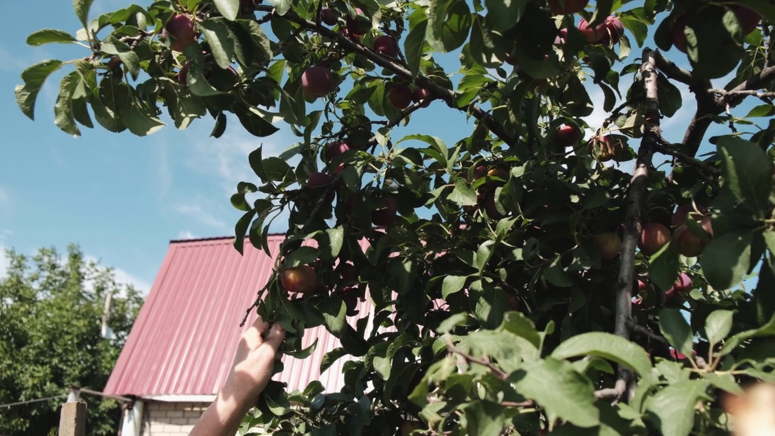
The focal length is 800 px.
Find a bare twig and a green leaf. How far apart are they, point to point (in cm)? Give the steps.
Bare twig: pixel (400, 72), depth ~ 132.0 cm
Green leaf: pixel (606, 350), depth ~ 76.4 cm
Gap across the image ~ 40.9 cm
Depth gap = 132.0 - 76.4 = 55.6 cm
Distance = sqrt(gap across the image**2 + depth gap**2) = sqrt(40.9**2 + 55.6**2) = 69.0 cm
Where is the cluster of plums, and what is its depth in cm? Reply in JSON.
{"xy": [663, 236], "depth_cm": 110.7}
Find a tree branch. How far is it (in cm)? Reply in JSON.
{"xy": [636, 213], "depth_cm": 104.9}
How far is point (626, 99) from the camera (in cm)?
129.6
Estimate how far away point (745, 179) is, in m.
0.865
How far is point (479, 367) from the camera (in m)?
0.793
